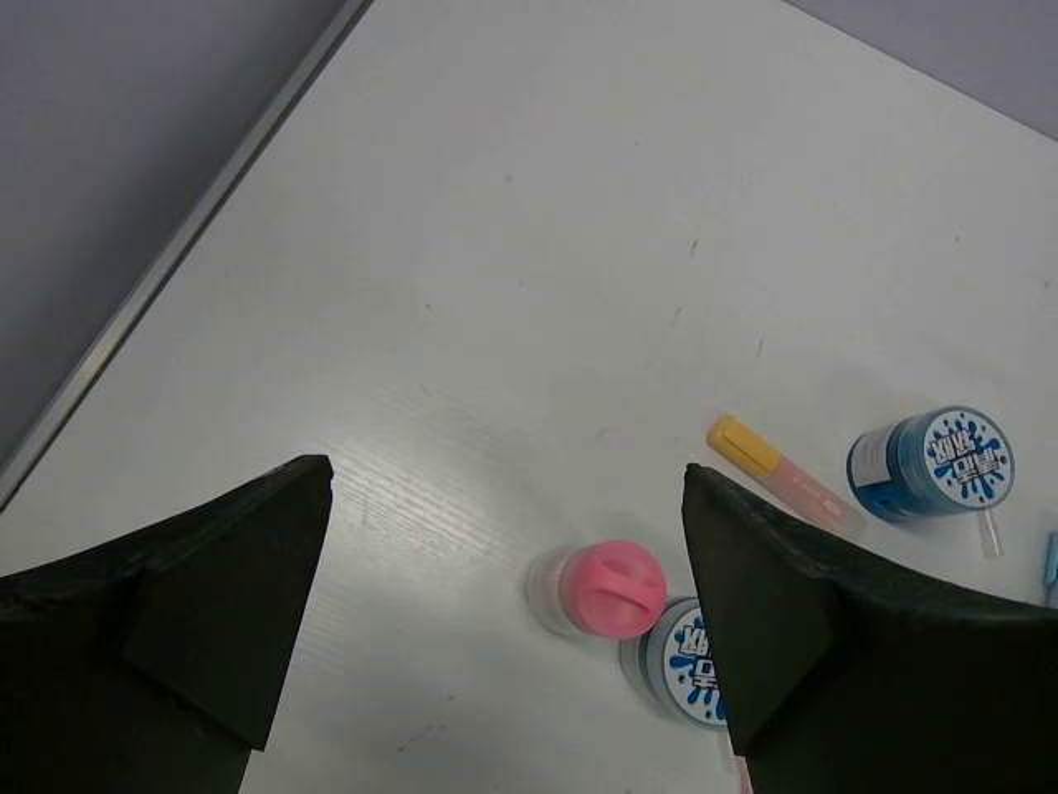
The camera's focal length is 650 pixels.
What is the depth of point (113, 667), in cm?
7.3
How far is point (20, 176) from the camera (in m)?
0.324
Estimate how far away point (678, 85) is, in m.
0.508
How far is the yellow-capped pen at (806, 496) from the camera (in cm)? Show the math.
Physical span ≈ 11.9 cm
Edges: (712, 424), (858, 536)
Apparent span = √((858 - 712)² + (536 - 424)²) = 184 px
Depth = focal length · physical span / apparent span = 650 · 11.9 / 184 = 42.0 cm
